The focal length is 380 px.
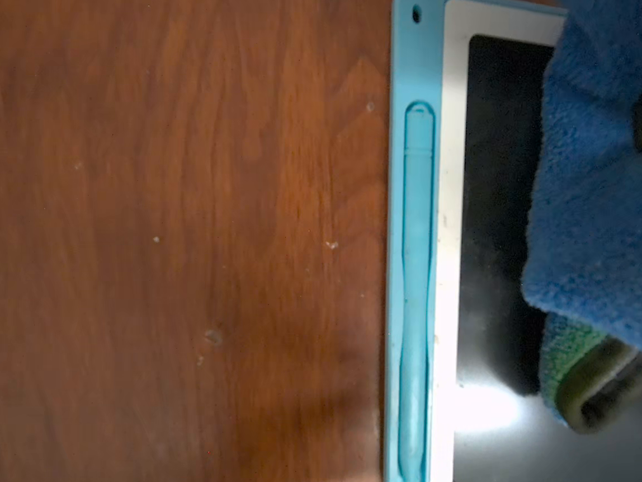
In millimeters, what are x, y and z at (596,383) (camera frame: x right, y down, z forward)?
(84, 41, 101)

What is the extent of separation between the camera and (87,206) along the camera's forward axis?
0.116 m

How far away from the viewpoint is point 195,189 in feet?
0.388

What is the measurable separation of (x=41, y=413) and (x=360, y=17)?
142 mm

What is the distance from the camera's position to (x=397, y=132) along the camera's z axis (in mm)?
121

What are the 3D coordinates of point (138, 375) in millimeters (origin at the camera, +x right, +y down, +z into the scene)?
(-53, 38, 116)

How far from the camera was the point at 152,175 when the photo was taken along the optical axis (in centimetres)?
11.8

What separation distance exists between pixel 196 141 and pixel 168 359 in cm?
6.0

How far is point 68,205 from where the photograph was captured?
0.381ft

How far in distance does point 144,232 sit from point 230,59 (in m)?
0.053

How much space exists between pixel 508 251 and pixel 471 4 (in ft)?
0.247

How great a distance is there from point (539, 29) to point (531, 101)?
0.071 feet

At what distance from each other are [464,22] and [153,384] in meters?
0.142

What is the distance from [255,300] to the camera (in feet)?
0.389

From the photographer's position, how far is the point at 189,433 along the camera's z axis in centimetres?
11.7

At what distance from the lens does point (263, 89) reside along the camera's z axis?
0.395ft

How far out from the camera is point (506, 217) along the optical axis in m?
0.123

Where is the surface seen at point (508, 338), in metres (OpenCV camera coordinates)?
(0.067, 0.033, 0.123)
